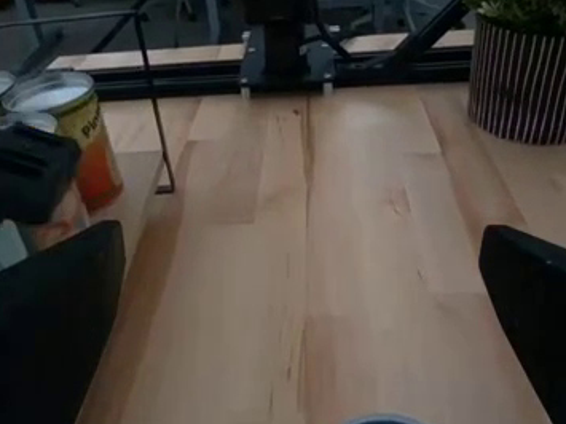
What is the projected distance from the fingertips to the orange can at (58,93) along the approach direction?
0.274 m
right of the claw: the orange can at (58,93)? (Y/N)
N
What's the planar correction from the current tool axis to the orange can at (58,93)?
0.165 m to the left; 0.026 m down
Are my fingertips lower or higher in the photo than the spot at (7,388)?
higher
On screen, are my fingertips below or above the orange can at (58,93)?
below
